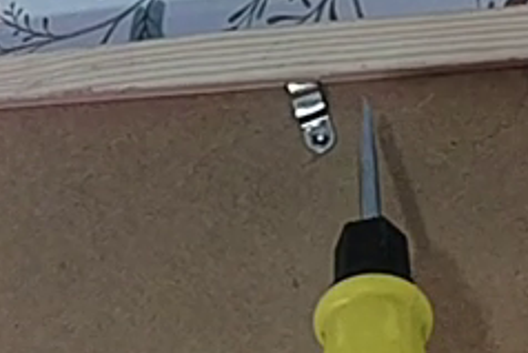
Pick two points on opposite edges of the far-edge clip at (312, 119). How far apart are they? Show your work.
Real size ~ 1.9 cm
Edge pixels: (304, 84), (322, 155)
Size in pixels = sqrt((322 - 304)**2 + (155 - 84)**2) = 73 px
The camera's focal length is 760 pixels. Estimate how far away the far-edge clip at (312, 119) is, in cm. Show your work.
Distance = focal length * real size / size in pixels = 760 * 1.9 / 73 = 19.8 cm
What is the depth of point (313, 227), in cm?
18.5
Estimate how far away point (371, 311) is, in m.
0.110
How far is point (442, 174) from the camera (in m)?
0.183
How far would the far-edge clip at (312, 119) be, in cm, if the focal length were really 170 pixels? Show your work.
Distance = focal length * real size / size in pixels = 170 * 1.9 / 73 = 4.4 cm
